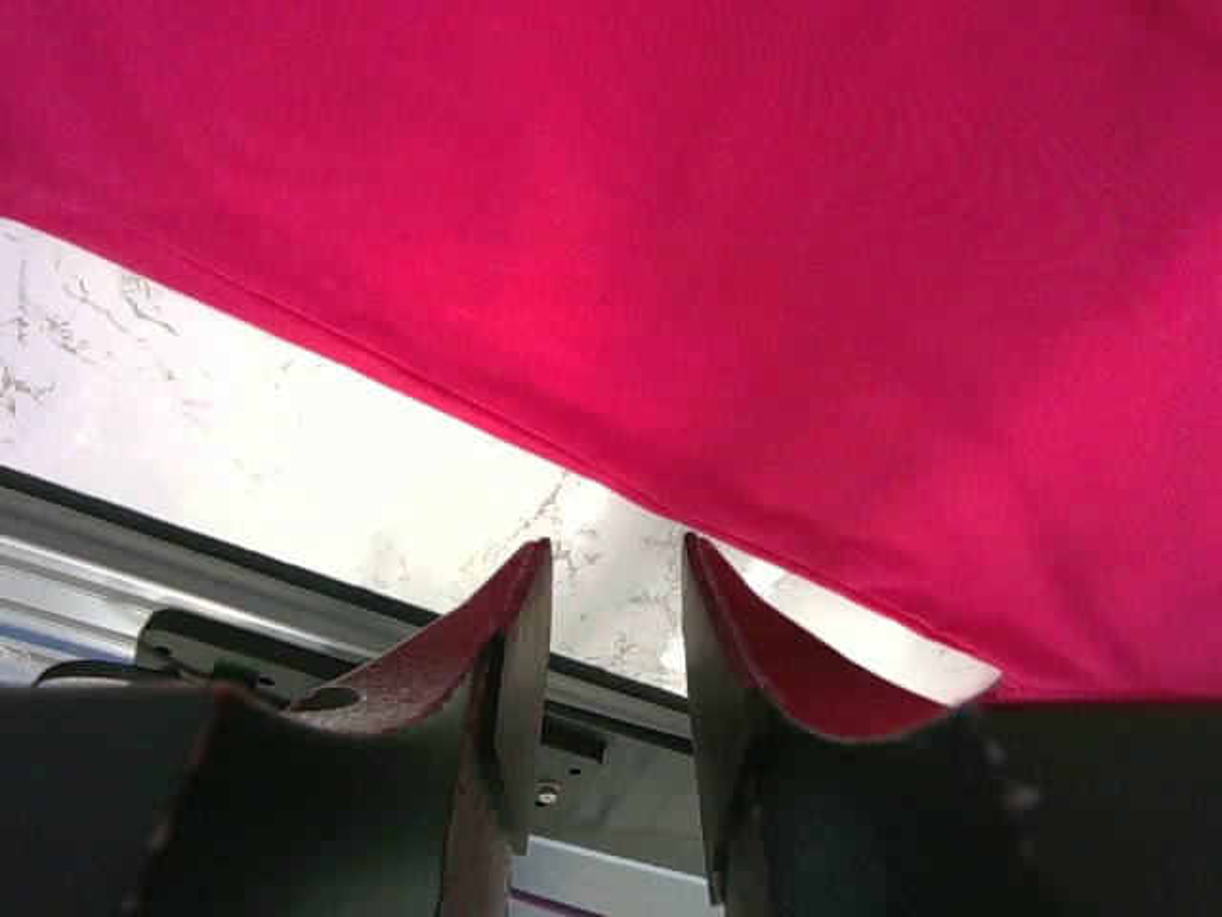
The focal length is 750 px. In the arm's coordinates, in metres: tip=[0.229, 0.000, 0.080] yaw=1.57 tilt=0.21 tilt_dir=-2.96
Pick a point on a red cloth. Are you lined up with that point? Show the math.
Red cloth: pixel (846, 281)
Going straight down, the gripper lands at: (625, 364)
Gap right in the picture ≈ 0.056 m
Gap up in the picture ≈ 0.026 m
Picture right, in the arm's axes = (cos(yaw), sin(yaw)) = (cos(1.57), sin(1.57)) = (0.001, 1.000)
Picture up, in the arm's axes = (-sin(yaw), cos(yaw)) = (-1.000, 0.001)
Move = gap right × picture right + gap up × picture up = 0.056 × (0.001, 1.000) + 0.026 × (-1.000, 0.001) = (-0.026, 0.056) m
Target = tip + move = (0.229, 0.000) + (-0.026, 0.056) = (0.203, 0.056) m
Distance to move = √((-0.026)² + 0.056²) = 0.062 m
Lined up (within 0.02 m)? 0.062 ≥ 0.02, so no
